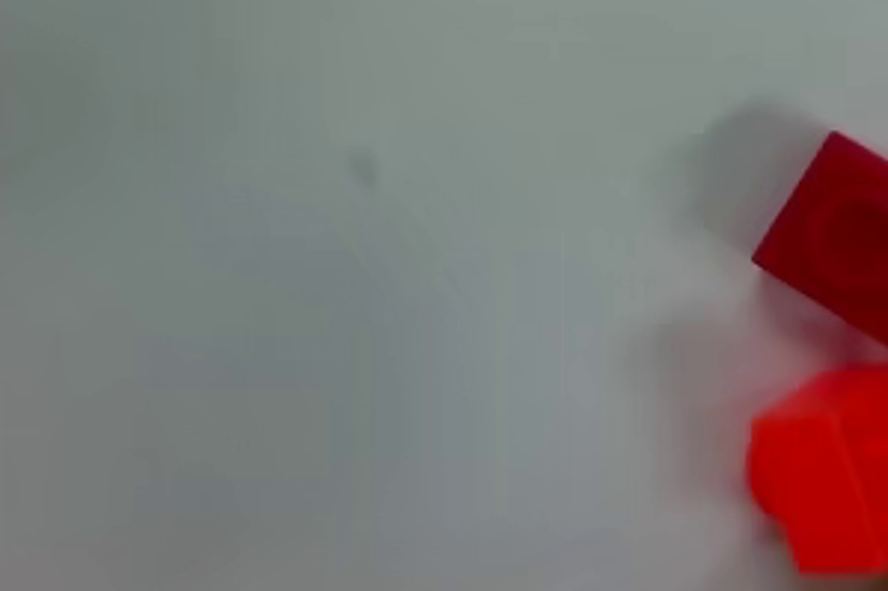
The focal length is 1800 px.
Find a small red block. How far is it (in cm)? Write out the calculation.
Location: (841, 458)
Edge pixels: (809, 383), (887, 572)
Apparent size = √((887 − 809)² + (572 − 383)²) = 204 px
True size ≈ 1.9 cm
Depth = focal length × true size / apparent size = 1800 × 1.9 / 204 = 16.8 cm
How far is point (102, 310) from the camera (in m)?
0.20
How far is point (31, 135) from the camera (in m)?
0.20
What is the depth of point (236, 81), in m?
0.19
